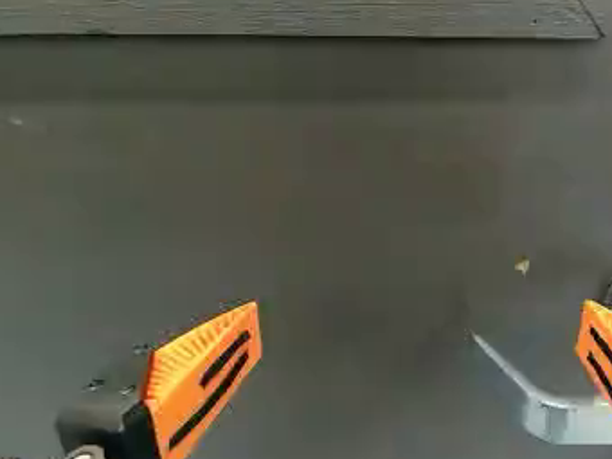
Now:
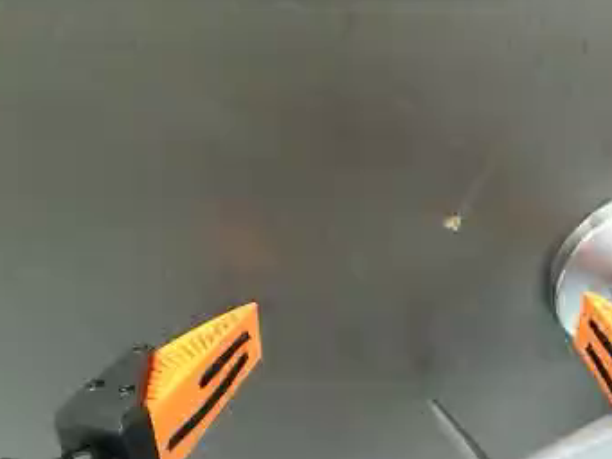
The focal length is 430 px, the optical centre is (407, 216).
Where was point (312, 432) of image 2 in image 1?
[393, 438]
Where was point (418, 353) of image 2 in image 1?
[487, 373]
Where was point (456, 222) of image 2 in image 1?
[525, 265]
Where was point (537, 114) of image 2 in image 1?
[594, 185]
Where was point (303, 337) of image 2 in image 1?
[396, 355]
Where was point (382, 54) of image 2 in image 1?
[479, 143]
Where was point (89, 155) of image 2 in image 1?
[260, 213]
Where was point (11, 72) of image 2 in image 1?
[217, 155]
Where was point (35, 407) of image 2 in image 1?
hidden
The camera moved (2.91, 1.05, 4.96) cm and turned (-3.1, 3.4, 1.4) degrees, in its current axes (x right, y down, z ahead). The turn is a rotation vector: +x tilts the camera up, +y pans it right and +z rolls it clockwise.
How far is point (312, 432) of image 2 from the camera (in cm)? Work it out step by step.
Match in image 1: (393, 438)
Lens distortion: small
With the camera's turn undone = (393, 438) rotated by (3.1, -3.4, -1.4) degrees = (373, 411)
Shift in x = 373 - 312 = 61 px
Pixels from centre = 373 - 407 = -34 px
Depth = (focal length * move right - pixels from centre * move ahead) / shift = (430 * 2.91 - (-34) * 4.96) / 61 = (1251.3 - (-168.64)) / 61 = 1419.94 / 61 = 23.3 cm
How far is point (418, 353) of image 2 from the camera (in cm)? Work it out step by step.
Match in image 1: (487, 373)
Lens distortion: small
With the camera's turn undone = (487, 373) rotated by (3.1, -3.4, -1.4) degrees = (463, 344)
Shift in x = 463 - 418 = 45 px
Pixels from centre = 463 - 407 = 56 px
Depth = (focal length * move right - pixels from centre * move ahead) / shift = (430 * 2.91 - 56 * 4.96) / 45 = (1251.3 - 277.76) / 45 = 973.54 / 45 = 21.6 cm
